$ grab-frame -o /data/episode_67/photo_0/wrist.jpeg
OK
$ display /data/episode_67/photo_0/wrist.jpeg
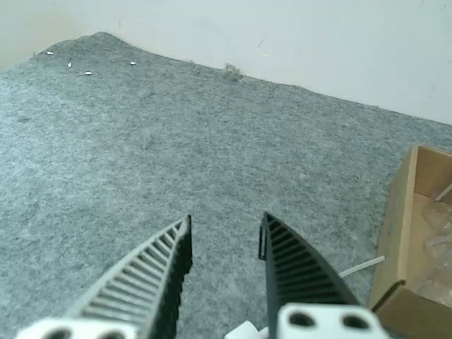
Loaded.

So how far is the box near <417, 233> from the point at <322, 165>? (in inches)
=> They're about 4.2 inches apart.
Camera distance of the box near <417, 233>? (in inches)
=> About 11.3 inches.
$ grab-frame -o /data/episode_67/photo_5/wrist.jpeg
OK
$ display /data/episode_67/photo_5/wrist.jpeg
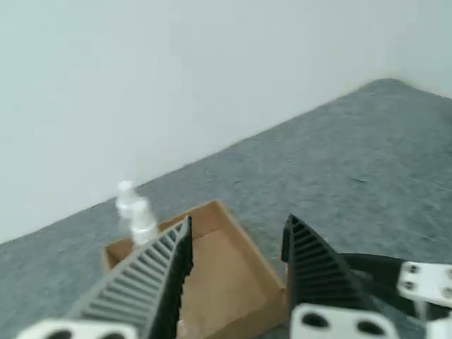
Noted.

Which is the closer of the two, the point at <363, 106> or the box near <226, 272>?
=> The box near <226, 272> is closest.
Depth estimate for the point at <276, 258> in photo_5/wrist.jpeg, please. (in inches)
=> About 14.3 inches.
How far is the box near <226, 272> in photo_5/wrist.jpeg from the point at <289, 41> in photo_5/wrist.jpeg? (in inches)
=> Looks like 16.0 inches.
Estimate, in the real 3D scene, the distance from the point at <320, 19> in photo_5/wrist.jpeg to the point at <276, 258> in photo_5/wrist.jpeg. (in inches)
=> 16.7 inches or so.
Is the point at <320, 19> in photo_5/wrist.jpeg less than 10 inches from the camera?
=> No.
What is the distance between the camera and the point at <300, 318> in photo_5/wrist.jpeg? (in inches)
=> It's about 2.8 inches away.
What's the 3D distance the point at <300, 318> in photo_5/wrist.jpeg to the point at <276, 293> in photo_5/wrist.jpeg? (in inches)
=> Estimated: 9.6 inches.
